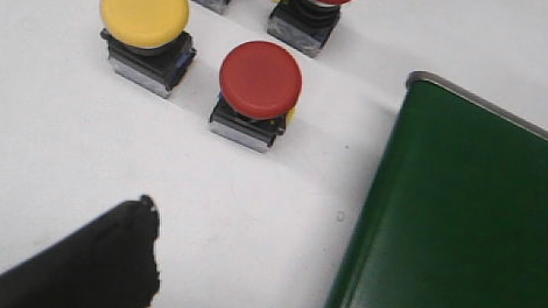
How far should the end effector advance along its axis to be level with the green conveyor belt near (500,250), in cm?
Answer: 13.9
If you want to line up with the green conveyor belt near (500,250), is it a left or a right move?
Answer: right
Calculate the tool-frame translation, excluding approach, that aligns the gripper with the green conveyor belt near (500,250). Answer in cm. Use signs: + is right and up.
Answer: (7.0, -9.0)
